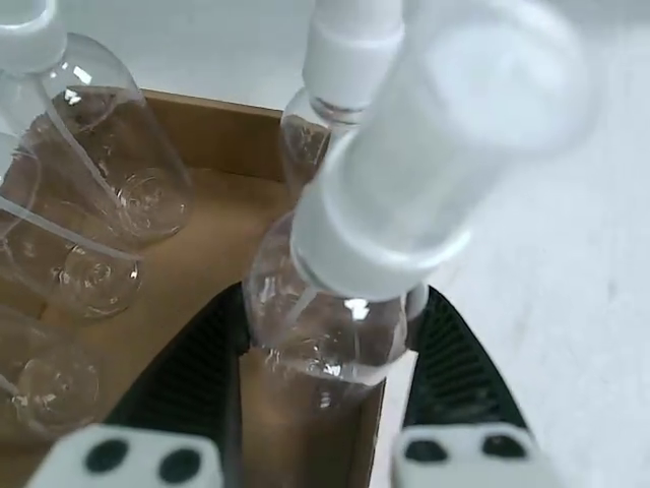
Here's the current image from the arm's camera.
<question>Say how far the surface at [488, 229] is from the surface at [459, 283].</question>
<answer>0.035 metres</answer>
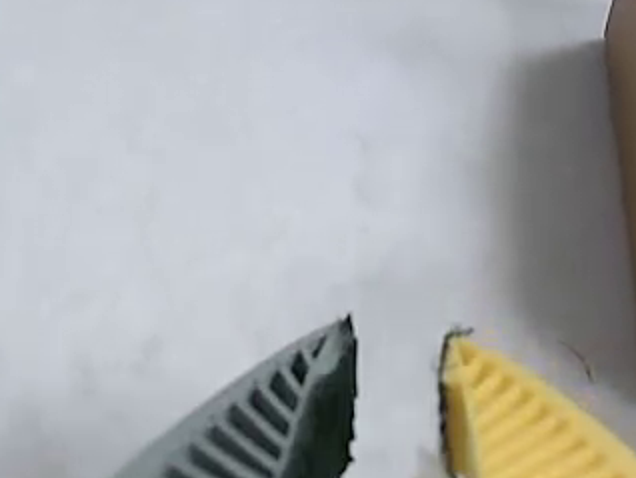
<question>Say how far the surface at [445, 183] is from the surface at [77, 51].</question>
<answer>0.122 metres</answer>
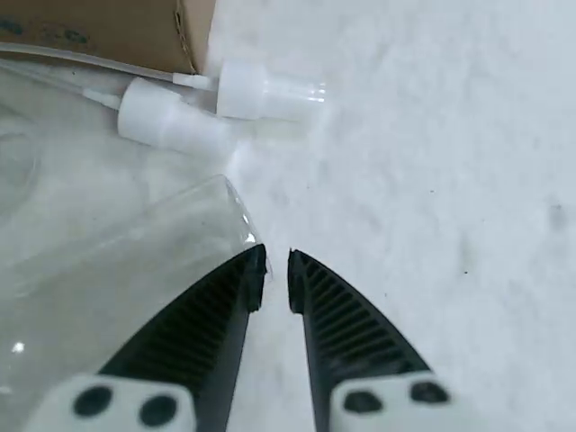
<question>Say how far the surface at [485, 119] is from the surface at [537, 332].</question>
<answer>0.097 metres</answer>
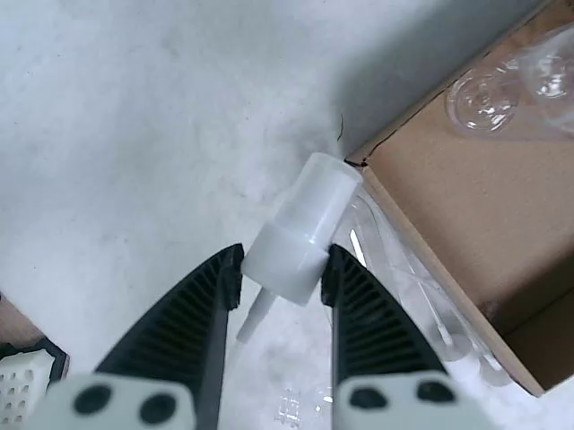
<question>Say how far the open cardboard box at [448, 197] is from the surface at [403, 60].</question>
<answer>0.084 metres</answer>
